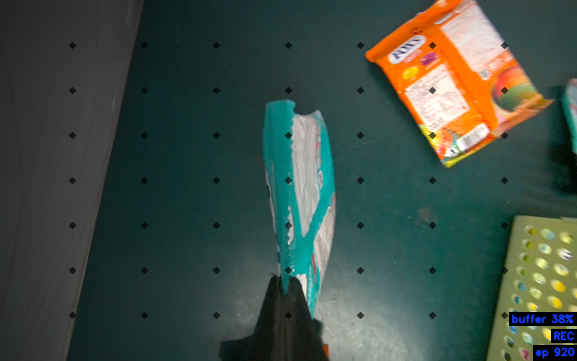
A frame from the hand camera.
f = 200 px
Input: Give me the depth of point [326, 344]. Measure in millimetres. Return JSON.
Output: {"value_mm": 247}
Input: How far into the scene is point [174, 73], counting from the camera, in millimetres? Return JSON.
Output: {"value_mm": 265}
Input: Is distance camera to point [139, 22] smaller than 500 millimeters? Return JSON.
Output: {"value": true}
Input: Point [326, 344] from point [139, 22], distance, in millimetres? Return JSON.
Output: {"value_mm": 457}
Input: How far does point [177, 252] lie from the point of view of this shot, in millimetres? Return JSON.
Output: {"value_mm": 258}
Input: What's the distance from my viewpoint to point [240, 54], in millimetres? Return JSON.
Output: {"value_mm": 263}
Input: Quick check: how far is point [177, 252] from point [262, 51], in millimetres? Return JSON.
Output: {"value_mm": 265}
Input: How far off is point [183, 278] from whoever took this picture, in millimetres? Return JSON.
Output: {"value_mm": 257}
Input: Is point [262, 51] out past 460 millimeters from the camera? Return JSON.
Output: {"value": false}
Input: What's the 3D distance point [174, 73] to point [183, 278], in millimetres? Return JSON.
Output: {"value_mm": 248}
